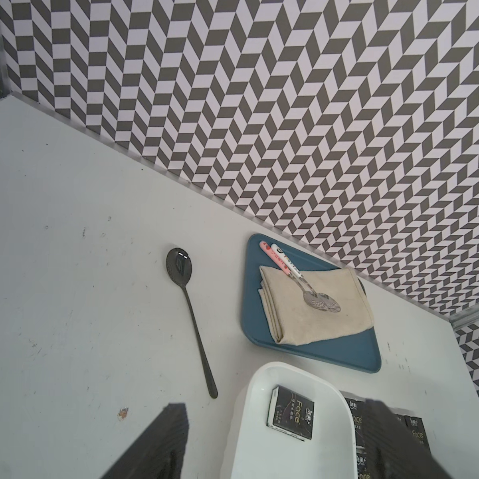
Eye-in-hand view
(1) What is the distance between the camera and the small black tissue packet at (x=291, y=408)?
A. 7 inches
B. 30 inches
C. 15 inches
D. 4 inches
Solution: C
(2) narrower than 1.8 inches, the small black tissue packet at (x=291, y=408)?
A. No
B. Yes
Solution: A
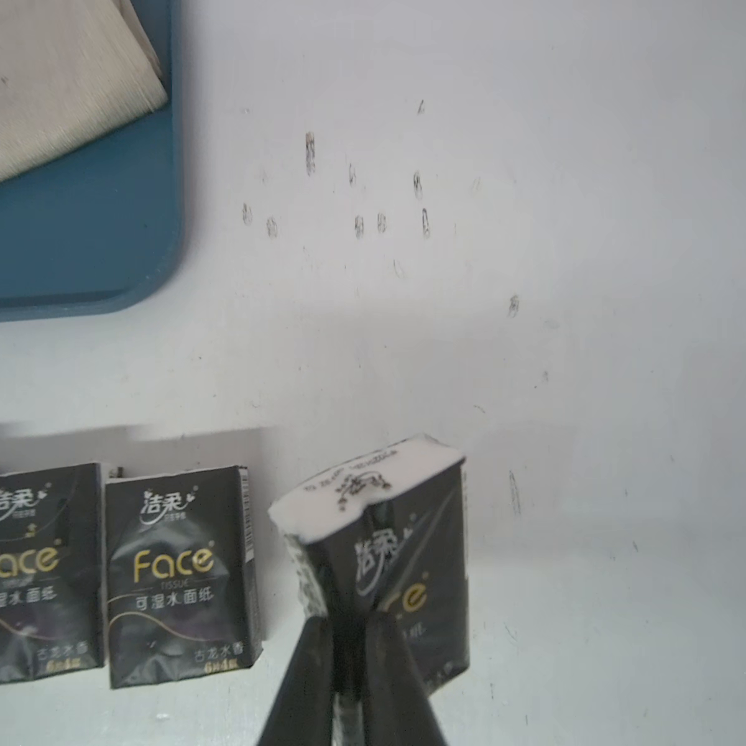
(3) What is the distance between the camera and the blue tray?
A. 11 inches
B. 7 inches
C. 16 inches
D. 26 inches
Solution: B
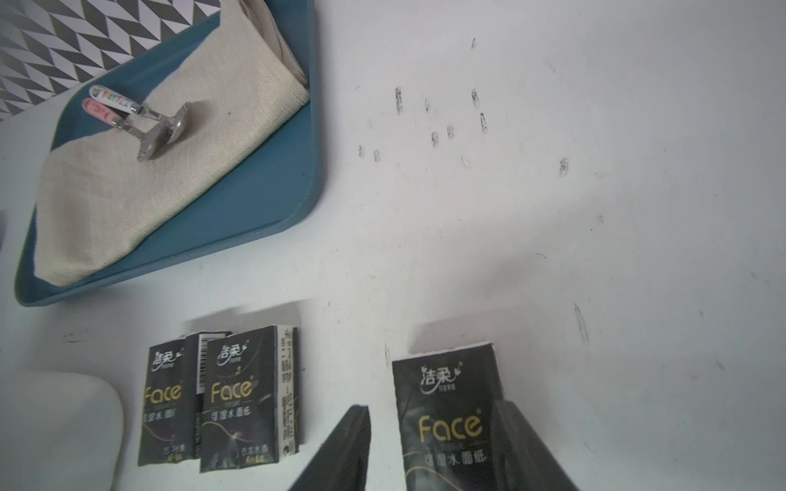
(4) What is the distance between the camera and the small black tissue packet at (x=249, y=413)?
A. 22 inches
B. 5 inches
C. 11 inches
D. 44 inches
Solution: B
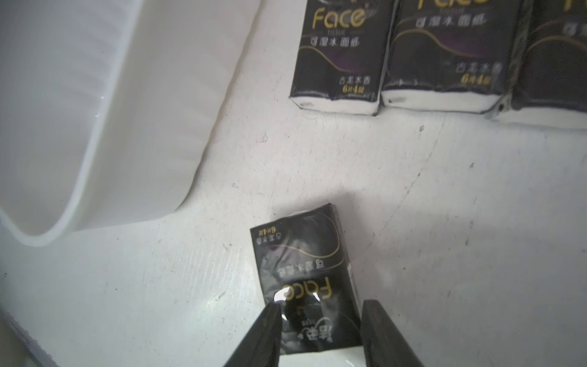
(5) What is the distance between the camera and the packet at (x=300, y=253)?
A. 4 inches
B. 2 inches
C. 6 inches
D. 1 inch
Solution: A
